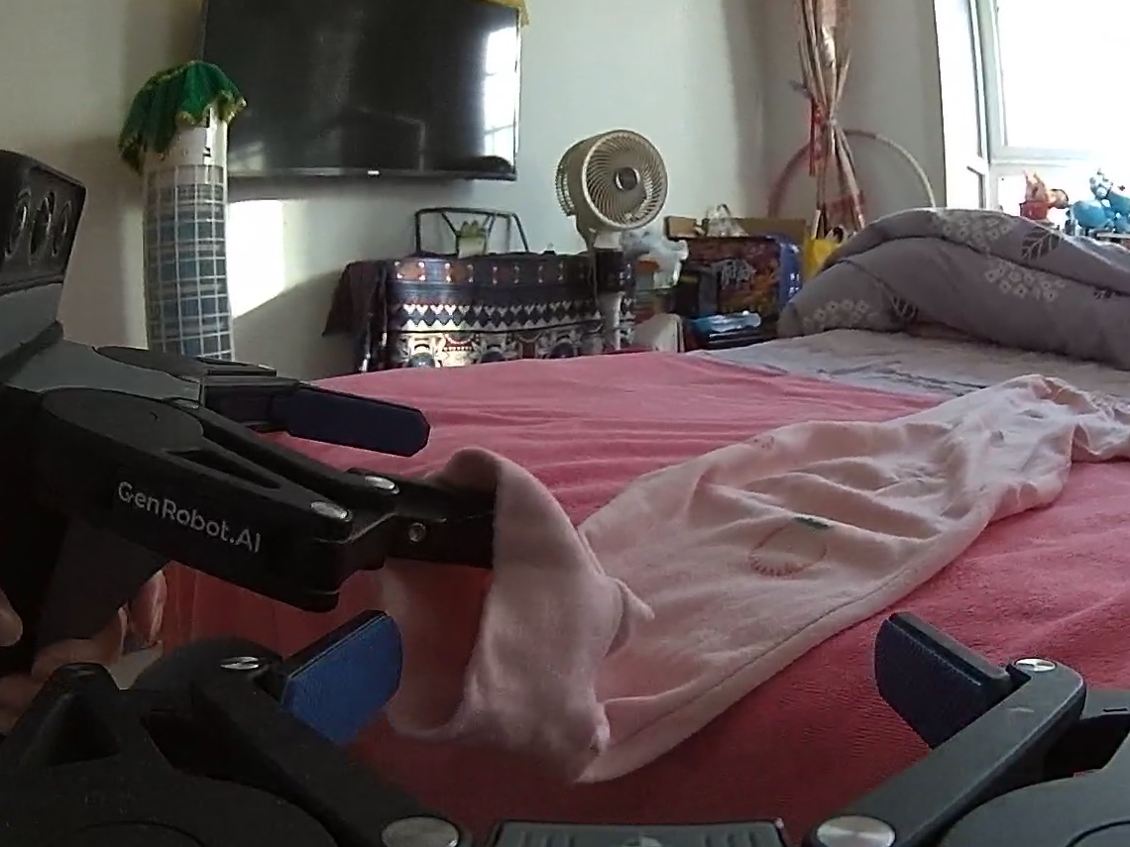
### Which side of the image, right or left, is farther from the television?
Right.

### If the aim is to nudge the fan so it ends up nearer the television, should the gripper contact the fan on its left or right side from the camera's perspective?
Right.

